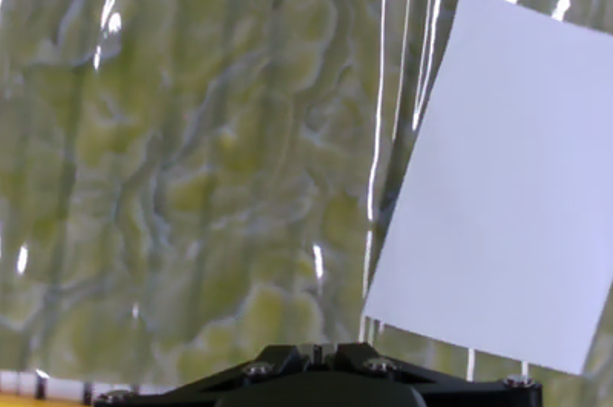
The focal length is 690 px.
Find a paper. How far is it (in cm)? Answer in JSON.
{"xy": [553, 92], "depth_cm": 61.5}
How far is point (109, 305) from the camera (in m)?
0.601
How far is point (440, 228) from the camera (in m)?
0.615
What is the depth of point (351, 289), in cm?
61.2
